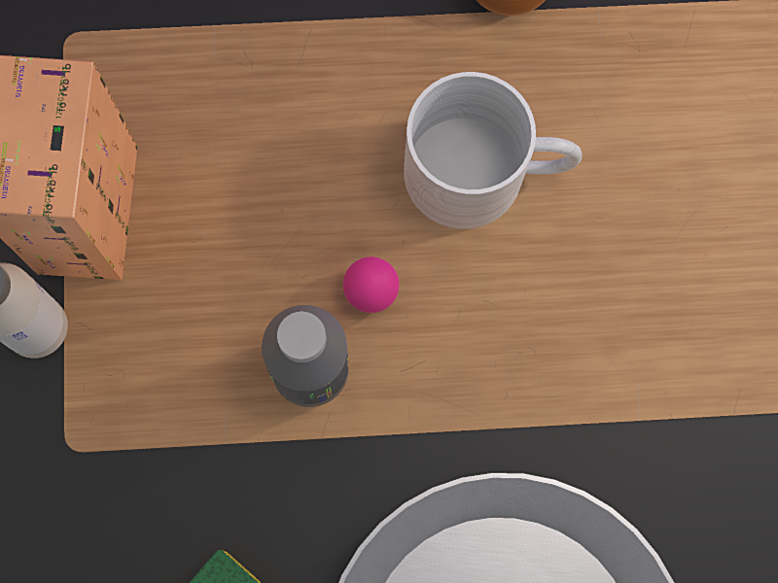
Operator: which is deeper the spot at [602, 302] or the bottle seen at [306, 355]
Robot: spot at [602, 302]
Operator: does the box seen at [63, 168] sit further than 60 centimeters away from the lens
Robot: Yes.
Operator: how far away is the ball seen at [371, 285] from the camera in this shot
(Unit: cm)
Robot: 91.6
